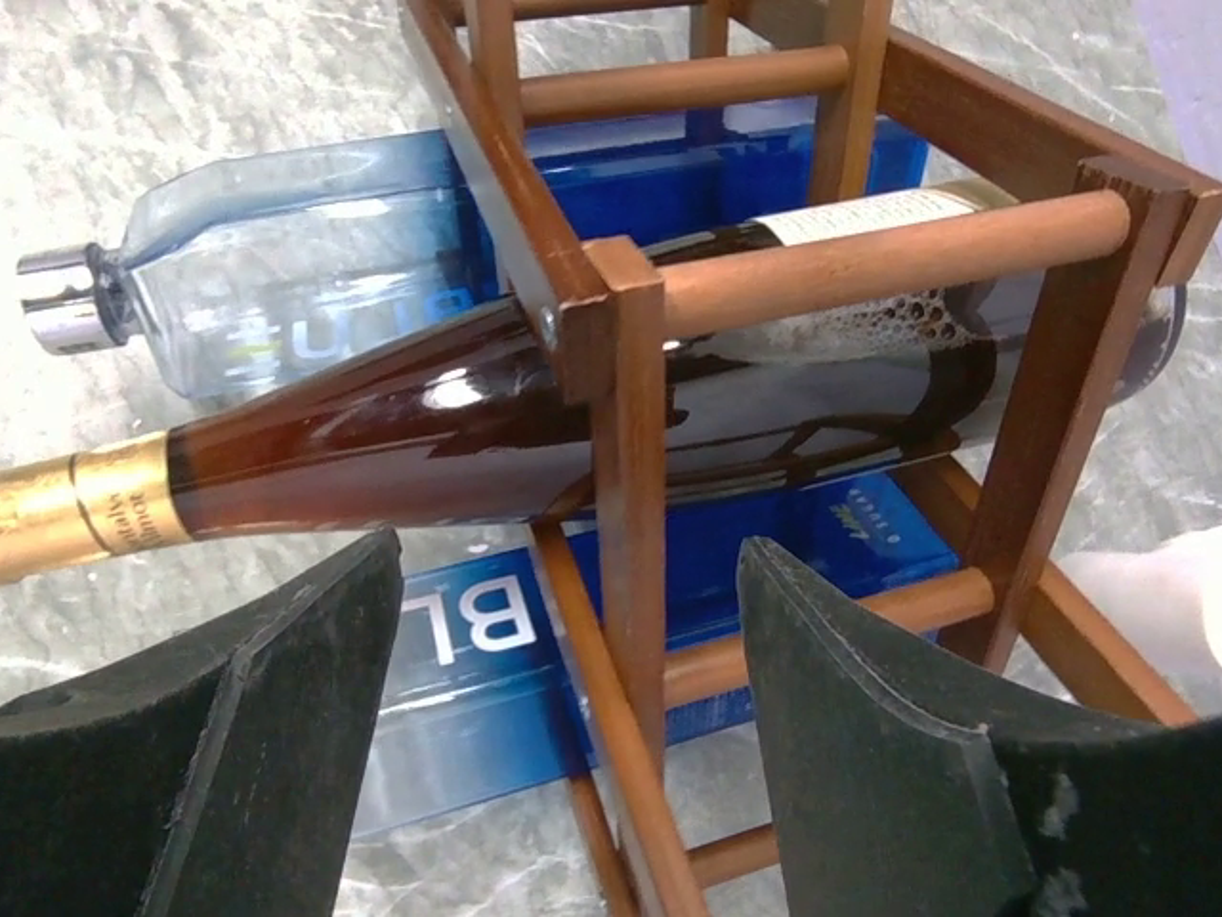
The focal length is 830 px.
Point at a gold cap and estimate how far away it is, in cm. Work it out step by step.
Location: (10, 524)
Edges: (28, 466), (52, 568)
Size in the image = sqrt((52 - 28)^2 + (568 - 466)^2) = 105 px
True size: about 2.5 cm
Distance from the camera = focal length * true size / size in the image = 830 * 2.5 / 105 = 19.8 cm
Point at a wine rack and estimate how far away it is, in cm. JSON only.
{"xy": [1112, 224], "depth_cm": 15.6}
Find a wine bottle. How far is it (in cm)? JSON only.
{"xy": [430, 434], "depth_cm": 20.3}
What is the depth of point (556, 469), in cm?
21.0
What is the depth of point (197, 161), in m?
0.35
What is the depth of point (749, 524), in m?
0.29
